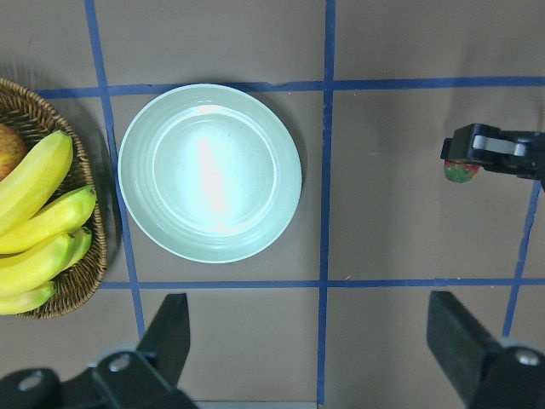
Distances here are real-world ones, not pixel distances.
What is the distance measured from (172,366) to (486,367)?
90mm

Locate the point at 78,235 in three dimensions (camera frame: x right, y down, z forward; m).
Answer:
(-0.212, 0.034, 0.420)

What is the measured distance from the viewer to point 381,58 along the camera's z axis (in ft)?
1.335

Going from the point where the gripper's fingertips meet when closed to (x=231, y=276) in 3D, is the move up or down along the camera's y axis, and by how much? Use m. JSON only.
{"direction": "down", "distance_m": 0.052}

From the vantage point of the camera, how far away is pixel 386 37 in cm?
40.0

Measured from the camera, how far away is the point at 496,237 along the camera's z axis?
18.57 inches

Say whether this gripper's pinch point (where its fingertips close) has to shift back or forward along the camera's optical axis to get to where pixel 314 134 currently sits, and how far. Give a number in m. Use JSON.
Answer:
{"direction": "forward", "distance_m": 0.275}

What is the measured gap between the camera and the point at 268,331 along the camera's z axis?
0.523 m

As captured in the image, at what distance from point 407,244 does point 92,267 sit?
371 millimetres

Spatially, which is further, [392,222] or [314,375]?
[314,375]

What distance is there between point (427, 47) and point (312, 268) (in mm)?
276

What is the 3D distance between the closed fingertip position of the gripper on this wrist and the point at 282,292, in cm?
35.1

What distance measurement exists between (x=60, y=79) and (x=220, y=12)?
184 mm

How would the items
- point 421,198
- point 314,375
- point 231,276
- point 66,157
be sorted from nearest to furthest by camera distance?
point 66,157
point 421,198
point 231,276
point 314,375

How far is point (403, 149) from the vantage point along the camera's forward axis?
43.8 centimetres

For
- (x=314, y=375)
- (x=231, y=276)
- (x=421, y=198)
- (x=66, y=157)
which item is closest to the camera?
(x=66, y=157)

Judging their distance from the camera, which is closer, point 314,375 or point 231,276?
point 231,276

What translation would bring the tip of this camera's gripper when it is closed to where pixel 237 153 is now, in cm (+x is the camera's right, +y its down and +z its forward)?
(-5.7, -9.3, 27.6)

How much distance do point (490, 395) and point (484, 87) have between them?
409 millimetres

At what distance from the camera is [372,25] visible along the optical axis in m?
0.396

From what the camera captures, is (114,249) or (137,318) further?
(137,318)

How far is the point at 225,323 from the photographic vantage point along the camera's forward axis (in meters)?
0.519

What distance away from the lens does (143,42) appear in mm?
406

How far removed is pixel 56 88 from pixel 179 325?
39.1 cm

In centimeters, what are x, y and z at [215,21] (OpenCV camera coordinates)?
(-6.4, -18.2, 39.8)

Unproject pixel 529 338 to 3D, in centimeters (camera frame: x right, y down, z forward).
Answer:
(32.7, 17.7, 51.9)

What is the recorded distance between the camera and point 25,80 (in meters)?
0.421
